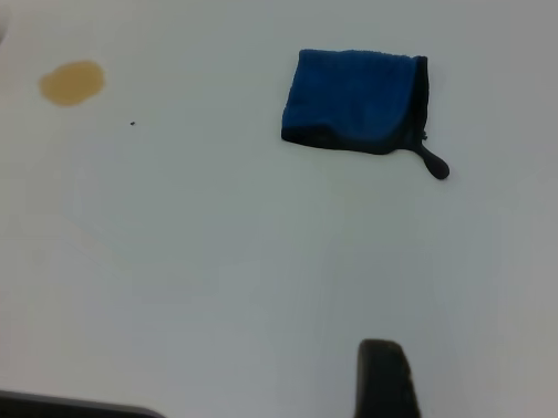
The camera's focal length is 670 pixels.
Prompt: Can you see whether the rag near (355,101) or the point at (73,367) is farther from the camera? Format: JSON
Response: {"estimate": "rag near (355,101)"}

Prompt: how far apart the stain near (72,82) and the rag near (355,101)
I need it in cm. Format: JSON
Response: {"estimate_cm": 26.0}

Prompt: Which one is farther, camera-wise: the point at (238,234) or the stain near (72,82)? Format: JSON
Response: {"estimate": "stain near (72,82)"}

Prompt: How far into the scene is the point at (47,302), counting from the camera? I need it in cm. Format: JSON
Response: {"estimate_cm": 50.6}

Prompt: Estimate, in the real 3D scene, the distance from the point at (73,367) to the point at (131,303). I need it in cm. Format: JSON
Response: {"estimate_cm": 6.0}

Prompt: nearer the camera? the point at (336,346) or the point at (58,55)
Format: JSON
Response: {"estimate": "point at (336,346)"}

